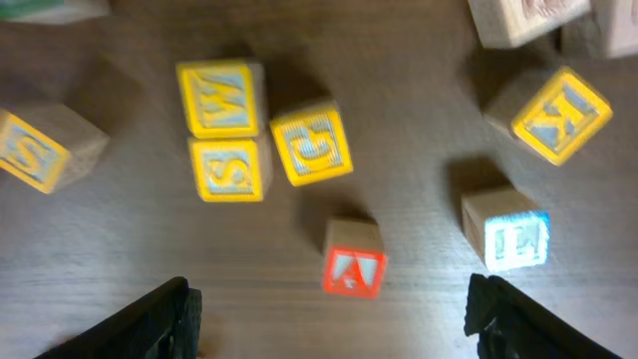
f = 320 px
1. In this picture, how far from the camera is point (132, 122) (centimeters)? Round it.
18 centimeters
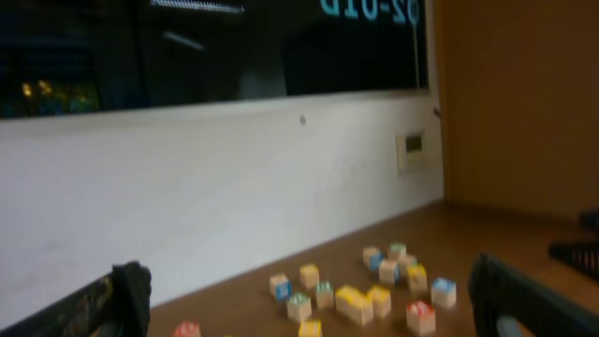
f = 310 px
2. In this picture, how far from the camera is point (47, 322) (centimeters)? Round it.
6 centimeters
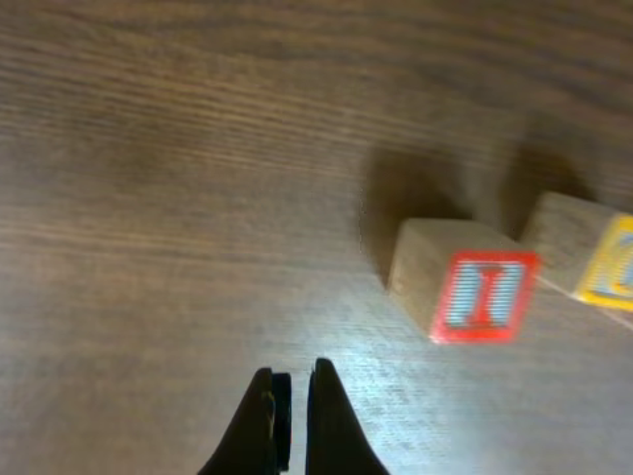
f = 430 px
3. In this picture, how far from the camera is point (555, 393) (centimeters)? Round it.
21 centimeters
